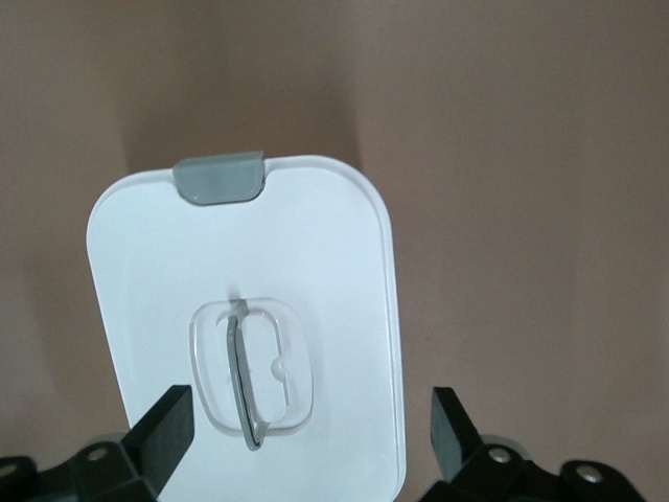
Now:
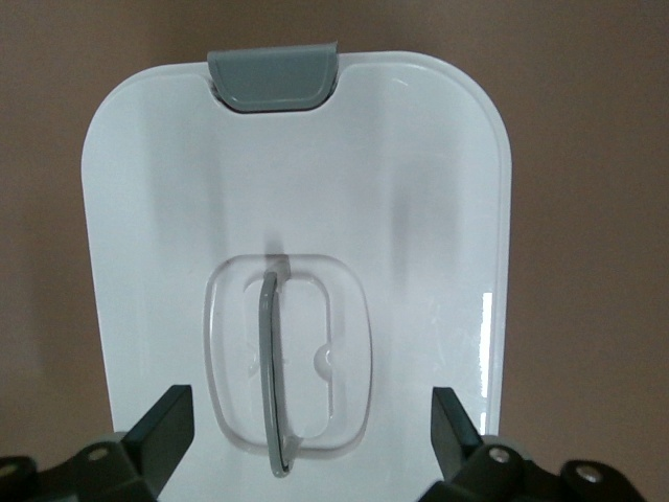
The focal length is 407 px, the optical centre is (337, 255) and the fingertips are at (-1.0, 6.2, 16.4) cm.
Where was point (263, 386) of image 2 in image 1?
[234, 391]
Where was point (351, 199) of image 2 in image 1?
[284, 259]
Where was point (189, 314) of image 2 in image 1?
[179, 344]
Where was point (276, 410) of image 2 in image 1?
[246, 405]
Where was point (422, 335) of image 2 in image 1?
[343, 345]
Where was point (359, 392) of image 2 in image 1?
[305, 387]
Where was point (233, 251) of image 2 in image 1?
[205, 299]
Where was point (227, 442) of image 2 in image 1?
[215, 430]
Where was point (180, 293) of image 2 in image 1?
[170, 331]
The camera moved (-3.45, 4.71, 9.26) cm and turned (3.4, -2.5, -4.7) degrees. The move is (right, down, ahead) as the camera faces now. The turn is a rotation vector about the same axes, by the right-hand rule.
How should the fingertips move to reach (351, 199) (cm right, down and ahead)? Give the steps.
In image 1: (284, 259)
Lens distortion: small
Corrected for the turn = (284, 259) rotated by (-3.4, 2.5, 4.7) degrees = (301, 279)
Disparity in y = 279 − 199 = 80 px
Pixels from centre = 279 − 255 = 24 px
Depth = (focal length × move down − pixels from centre × move ahead) / disparity = (407 × 4.71 − 24 × 9.26) / 80 = (1916.97 − 222.24) / 80 = 1694.73 / 80 = 21.2 cm
Right of the camera = (x − centre x) × depth / focal length = (351 − 337) × 21.2 / 407 = 0.7 cm
Down from the camera = (y − centre y) × depth / focal length = (199 − 255) × 21.2 / 407 = -2.9 cm
Offset = (right, down, depth) − fingertips = (0.7, -2.9, 21.2) − (-1.0, 6.2, 16.4) = (1.7, -9.1, 4.8) cm
Between the fingers? no
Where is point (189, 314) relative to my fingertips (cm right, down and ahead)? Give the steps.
In image 1: (179, 344)
Lens distortion: small
Corrected for the turn = (179, 344) rotated by (-3.4, 2.5, 4.7) degrees = (189, 355)
Disparity in y = 355 − 314 = 41 px
Pixels from centre = 355 − 255 = 100 px
Depth = (focal length × move down − pixels from centre × move ahead) / disparity = (407 × 4.71 − 100 × 9.26) / 41 = (1916.97 − 926) / 41 = 990.97 / 41 = 24.2 cm
Right of the camera = (x − centre x) × depth / focal length = (189 − 337) × 24.2 / 407 = -8.8 cm
Down from the camera = (y − centre y) × depth / focal length = (314 − 255) × 24.2 / 407 = 3.5 cm
Offset = (right, down, depth) − fingertips = (-8.8, 3.5, 24.2) − (-1.0, 6.2, 16.4) = (-7.8, -2.7, 7.8) cm
Between the fingers? no
